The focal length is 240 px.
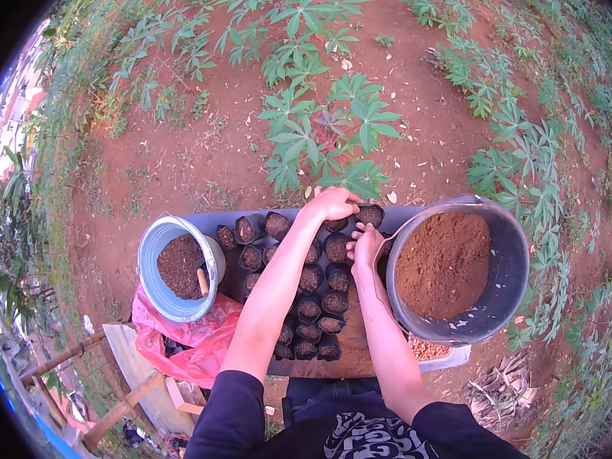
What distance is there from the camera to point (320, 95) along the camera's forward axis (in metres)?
1.310

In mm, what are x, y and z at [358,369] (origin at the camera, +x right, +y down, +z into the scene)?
(142, 405, 581)

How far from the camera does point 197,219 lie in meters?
0.629

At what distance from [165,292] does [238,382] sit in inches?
17.37

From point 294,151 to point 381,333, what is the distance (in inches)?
24.61

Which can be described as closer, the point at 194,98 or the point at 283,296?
the point at 283,296

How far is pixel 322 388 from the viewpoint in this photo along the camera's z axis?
516 mm

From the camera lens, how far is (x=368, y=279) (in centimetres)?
41.7

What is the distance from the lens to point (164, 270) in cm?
56.1

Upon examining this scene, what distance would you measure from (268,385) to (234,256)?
127.4 centimetres

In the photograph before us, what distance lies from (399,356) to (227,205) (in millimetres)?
1298

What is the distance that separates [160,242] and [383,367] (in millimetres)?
608

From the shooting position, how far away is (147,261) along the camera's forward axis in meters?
0.529

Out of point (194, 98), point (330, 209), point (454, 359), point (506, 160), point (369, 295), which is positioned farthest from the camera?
point (194, 98)

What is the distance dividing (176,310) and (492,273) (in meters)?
0.798

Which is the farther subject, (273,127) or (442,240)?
(273,127)

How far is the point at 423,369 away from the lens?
54.9cm

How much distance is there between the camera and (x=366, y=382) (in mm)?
536

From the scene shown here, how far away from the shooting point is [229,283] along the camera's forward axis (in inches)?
24.63

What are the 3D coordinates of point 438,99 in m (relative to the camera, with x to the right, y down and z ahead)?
(0.829, -0.857, 1.169)

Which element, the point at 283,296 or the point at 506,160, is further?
the point at 506,160

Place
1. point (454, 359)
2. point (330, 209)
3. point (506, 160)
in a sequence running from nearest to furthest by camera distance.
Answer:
point (330, 209) < point (454, 359) < point (506, 160)

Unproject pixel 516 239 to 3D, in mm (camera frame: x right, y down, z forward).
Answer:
(428, 17, 336)
